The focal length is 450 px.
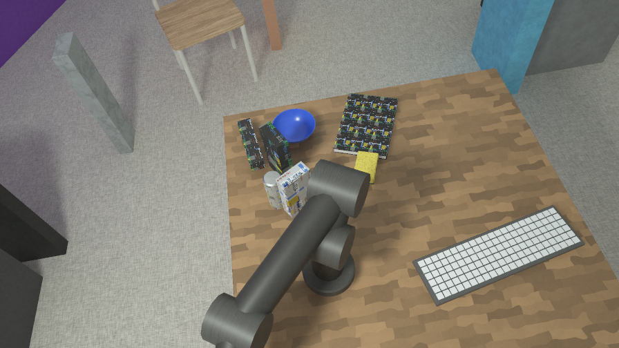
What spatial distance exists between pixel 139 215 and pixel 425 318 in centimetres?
175.4

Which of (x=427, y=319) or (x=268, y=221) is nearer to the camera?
(x=427, y=319)

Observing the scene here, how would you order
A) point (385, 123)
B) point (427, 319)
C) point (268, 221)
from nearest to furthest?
1. point (427, 319)
2. point (268, 221)
3. point (385, 123)

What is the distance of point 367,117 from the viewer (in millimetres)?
1504

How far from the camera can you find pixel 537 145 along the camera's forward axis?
1398 millimetres

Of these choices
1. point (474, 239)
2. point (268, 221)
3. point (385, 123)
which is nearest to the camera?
point (474, 239)

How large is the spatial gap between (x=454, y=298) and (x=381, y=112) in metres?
0.645

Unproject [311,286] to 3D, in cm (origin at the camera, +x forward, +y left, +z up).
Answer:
(117.3, -0.6, -29.0)

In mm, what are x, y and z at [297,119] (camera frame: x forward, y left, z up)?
(1532, 41, 185)

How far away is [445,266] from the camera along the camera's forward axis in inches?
46.73

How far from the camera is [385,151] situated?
141.6 cm

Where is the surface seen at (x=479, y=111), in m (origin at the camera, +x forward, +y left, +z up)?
(1.495, -0.561, 0.206)

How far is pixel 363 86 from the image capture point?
9.191ft

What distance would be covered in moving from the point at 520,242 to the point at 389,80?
1.775m

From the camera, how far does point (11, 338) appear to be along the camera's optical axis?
1955 mm

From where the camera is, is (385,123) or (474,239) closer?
(474,239)

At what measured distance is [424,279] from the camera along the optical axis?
3.859 feet

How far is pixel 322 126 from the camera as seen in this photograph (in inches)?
59.94

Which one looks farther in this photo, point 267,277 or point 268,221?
point 268,221

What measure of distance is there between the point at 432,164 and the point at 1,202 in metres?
1.746

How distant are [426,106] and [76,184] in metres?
2.030

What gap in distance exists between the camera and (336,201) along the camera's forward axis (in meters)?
1.003

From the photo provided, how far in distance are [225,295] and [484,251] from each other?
0.682 meters
